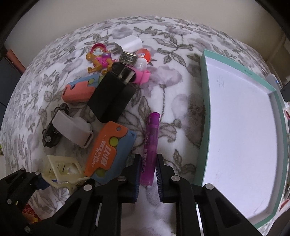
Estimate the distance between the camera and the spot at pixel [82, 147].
approximately 12.3 cm

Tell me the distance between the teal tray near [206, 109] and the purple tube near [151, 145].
approximately 7.6 cm

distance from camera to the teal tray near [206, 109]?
approximately 11.5 cm

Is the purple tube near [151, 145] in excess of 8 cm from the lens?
yes

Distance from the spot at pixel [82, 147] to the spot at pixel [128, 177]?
approximately 8.0 cm

